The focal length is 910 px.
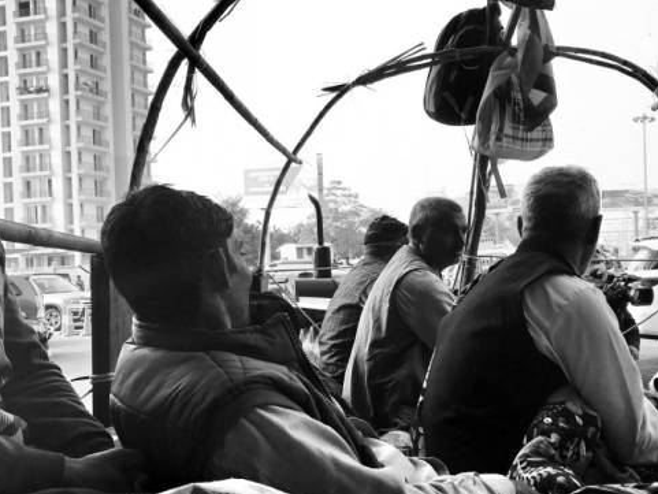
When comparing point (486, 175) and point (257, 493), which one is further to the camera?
point (486, 175)

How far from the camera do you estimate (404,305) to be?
341 cm

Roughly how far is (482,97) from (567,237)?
1306 millimetres

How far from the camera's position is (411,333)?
3439 mm

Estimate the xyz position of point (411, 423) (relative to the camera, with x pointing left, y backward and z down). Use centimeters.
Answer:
(-30, -325, 64)

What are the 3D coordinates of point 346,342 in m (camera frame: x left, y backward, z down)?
(-0.08, -3.96, 0.42)

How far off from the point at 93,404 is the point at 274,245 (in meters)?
2.18

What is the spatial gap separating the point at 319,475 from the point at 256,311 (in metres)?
0.32

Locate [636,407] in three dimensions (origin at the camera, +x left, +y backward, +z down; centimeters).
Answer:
(-72, -210, 37)

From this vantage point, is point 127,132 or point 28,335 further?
point 127,132

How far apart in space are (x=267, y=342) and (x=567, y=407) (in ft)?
3.15

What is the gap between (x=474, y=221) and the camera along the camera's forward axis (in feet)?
13.1

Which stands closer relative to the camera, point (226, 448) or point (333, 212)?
point (226, 448)

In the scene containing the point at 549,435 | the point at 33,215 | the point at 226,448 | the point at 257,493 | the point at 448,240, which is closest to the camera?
the point at 257,493

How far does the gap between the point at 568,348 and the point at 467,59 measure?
188cm

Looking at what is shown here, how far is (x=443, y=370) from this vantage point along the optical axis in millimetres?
2362

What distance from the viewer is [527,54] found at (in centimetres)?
333

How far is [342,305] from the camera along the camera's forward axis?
3.99m

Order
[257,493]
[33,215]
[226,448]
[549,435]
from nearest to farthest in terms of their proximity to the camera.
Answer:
[257,493] → [226,448] → [33,215] → [549,435]

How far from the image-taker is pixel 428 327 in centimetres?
338

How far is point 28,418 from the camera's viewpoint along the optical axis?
4.94 ft

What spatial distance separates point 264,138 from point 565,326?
4.74 feet

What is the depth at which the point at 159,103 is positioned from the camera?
2.13m
